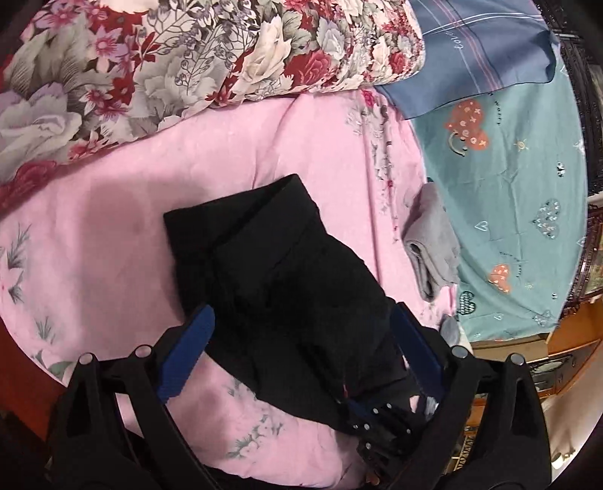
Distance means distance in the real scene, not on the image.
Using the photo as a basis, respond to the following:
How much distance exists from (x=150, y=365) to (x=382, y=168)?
1.549 feet

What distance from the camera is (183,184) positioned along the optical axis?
0.503ft

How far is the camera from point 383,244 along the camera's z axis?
1.308 feet

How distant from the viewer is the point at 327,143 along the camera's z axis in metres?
0.31

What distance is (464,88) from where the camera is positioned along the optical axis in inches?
14.58

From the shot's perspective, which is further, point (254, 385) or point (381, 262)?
point (381, 262)

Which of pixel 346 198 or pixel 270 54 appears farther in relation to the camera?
pixel 346 198

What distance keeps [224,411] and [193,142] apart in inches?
8.34

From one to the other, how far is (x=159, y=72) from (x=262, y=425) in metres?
0.27

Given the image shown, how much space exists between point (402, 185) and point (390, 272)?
21.7 cm

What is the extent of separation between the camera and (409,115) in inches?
18.64

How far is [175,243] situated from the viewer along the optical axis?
0.14 m

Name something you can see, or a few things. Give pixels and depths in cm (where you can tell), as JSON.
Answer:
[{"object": "black pants", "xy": [279, 264]}, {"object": "floral quilt", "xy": [170, 64], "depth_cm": 8.5}, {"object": "pink bedsheet", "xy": [124, 226], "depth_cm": 11.7}, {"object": "blue cloth", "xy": [482, 49]}, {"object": "folded grey garment", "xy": [433, 241], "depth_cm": 45.3}]

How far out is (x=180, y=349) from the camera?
0.248 feet

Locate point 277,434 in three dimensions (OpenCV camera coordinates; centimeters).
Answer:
(-2.2, 18.2, 16.0)

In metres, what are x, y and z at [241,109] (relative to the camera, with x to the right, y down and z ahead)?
(-0.060, -0.132, 0.203)

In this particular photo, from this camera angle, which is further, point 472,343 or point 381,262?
point 472,343

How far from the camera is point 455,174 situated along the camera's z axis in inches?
22.94
